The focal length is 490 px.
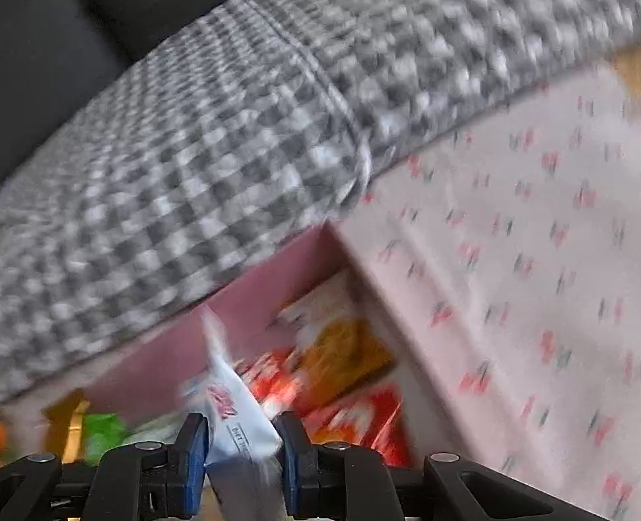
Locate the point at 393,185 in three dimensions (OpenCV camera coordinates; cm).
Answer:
(4.9, -5.0, 32.5)

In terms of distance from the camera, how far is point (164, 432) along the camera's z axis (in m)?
0.268

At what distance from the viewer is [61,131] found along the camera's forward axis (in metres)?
0.698

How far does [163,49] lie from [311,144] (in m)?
0.454

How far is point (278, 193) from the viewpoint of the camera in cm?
33.2

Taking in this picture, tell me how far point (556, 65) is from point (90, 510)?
14.18 inches

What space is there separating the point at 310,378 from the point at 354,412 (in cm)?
4.9

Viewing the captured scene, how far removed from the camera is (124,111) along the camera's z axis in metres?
0.561

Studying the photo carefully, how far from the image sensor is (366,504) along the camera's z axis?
0.073m

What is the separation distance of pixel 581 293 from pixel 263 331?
190mm

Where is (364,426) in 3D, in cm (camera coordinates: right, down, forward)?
(2.0, 6.8, 19.5)

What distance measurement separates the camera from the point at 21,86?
2.273 feet

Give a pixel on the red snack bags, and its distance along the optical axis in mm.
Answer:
(349,411), 204 mm

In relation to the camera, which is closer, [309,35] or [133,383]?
[133,383]

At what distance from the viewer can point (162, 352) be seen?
294 millimetres

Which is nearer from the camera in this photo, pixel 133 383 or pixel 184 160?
pixel 133 383

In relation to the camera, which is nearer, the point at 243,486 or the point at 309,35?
the point at 243,486

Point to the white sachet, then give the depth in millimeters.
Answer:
[237, 411], 129 millimeters

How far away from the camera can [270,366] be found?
0.796 feet
